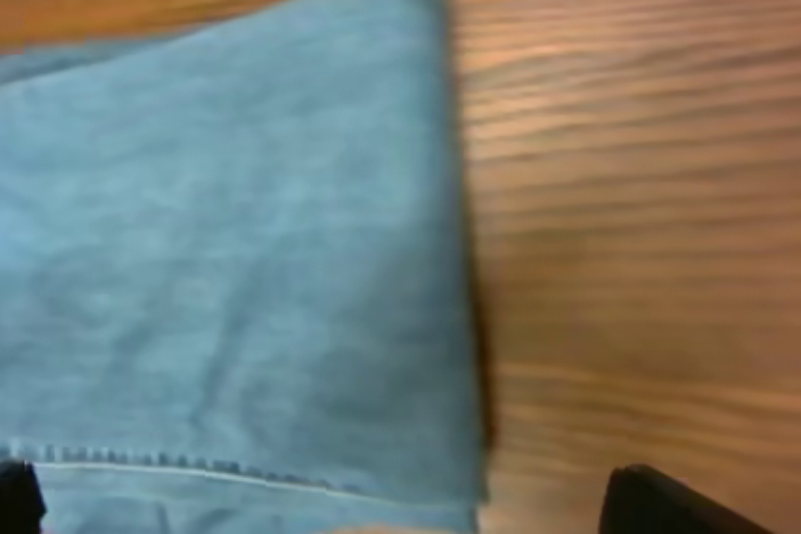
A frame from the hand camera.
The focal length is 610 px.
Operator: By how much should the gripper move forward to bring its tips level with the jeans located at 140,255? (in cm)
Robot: 17 cm
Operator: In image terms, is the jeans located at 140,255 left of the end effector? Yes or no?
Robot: yes
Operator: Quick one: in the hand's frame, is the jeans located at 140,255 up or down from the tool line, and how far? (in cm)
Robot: down: 3 cm
